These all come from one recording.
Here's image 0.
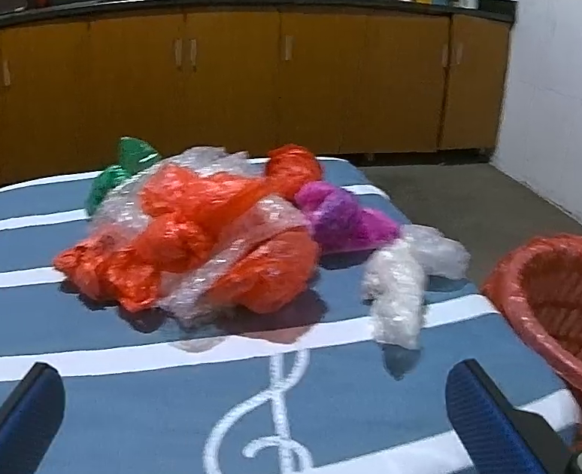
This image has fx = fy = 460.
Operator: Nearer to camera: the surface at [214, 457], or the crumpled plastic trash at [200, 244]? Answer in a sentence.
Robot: Of the surface at [214, 457] and the crumpled plastic trash at [200, 244], nearest the camera position is the surface at [214, 457].
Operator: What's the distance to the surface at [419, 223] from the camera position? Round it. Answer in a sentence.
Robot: The z-distance from the camera to the surface at [419, 223] is 166 cm.
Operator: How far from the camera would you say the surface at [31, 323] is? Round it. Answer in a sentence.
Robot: Relative to the camera, the surface at [31, 323] sits at a depth of 34 cm.
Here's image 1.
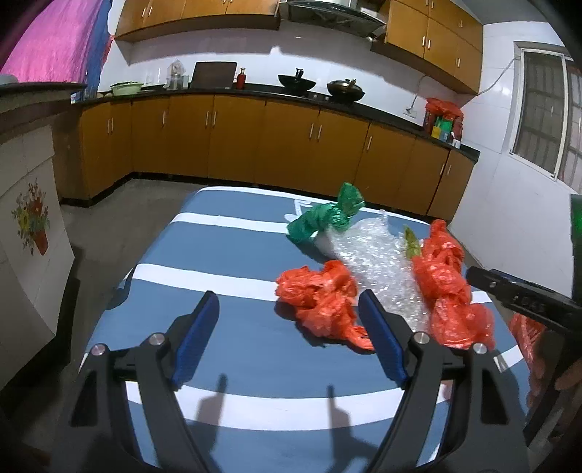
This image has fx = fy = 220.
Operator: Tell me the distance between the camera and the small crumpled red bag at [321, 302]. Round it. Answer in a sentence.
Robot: Along the camera's viewing axis, the small crumpled red bag at [321, 302] is 18 cm out.
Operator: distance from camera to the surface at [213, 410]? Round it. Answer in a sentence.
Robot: In camera coordinates, the surface at [213, 410] has a depth of 12 cm.
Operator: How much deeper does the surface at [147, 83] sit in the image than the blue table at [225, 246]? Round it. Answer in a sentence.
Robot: Measured from the camera, the surface at [147, 83] sits behind the blue table at [225, 246] by 125 cm.
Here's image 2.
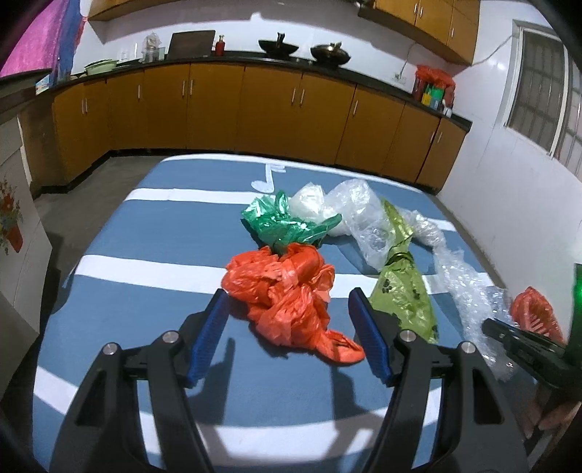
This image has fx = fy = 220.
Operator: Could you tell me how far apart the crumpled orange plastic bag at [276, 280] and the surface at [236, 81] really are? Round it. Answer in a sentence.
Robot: distance from the crumpled orange plastic bag at [276, 280] to the surface at [236, 81] is roughly 151 cm
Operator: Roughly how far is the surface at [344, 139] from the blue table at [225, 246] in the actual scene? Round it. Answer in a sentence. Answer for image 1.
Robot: The blue table at [225, 246] lies at a distance from the surface at [344, 139] of about 147 cm.
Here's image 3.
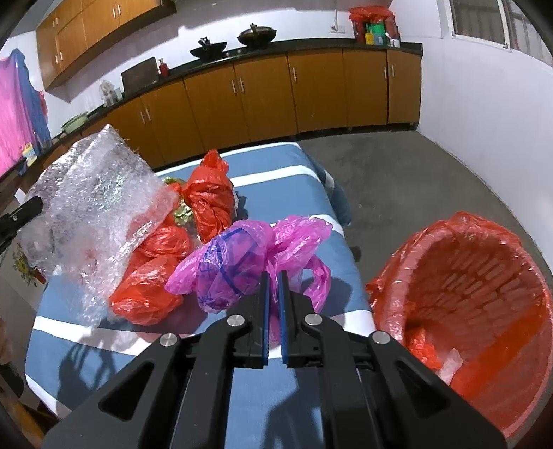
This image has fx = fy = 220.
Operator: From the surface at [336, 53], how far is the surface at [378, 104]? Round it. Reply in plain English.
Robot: Straight-line distance, the surface at [336, 53] to the surface at [378, 104]: 55 cm.
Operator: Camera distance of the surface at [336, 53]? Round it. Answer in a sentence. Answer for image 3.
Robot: The picture puts the surface at [336, 53] at a depth of 116 cm.
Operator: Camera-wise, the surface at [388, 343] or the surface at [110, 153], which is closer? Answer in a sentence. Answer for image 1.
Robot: Between the surface at [388, 343] and the surface at [110, 153], the lens is nearest to the surface at [388, 343].
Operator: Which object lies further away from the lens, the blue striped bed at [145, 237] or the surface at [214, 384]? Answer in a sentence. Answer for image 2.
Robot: Between the blue striped bed at [145, 237] and the surface at [214, 384], the object deeper in the scene is the blue striped bed at [145, 237].
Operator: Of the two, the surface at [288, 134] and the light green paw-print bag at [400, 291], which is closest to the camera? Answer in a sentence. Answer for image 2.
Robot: Between the surface at [288, 134] and the light green paw-print bag at [400, 291], the one that comes first in depth is the light green paw-print bag at [400, 291].
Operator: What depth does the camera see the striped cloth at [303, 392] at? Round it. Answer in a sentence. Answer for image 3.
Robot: The striped cloth at [303, 392] sits 13 cm from the camera.
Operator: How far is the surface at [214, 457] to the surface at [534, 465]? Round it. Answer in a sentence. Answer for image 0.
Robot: The Euclidean distance from the surface at [214, 457] to the surface at [534, 465] measures 22 cm.
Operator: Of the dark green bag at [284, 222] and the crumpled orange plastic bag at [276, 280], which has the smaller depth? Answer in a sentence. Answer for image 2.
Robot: Of the dark green bag at [284, 222] and the crumpled orange plastic bag at [276, 280], the one in front from the camera's view is the crumpled orange plastic bag.
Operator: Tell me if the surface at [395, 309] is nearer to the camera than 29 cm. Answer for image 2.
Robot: Yep.
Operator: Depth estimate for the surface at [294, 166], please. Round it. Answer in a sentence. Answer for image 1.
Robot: The surface at [294, 166] sits 160 cm from the camera.
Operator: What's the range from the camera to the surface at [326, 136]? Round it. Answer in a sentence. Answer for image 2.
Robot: The camera is separated from the surface at [326, 136] by 148 cm.
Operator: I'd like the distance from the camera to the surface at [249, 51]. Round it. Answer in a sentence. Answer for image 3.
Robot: The camera depth at the surface at [249, 51] is 118 cm.
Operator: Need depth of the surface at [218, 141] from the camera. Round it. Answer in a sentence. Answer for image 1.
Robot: Measured from the camera, the surface at [218, 141] is 147 cm away.
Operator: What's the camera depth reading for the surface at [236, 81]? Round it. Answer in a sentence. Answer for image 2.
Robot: The surface at [236, 81] has a depth from the camera of 117 cm.
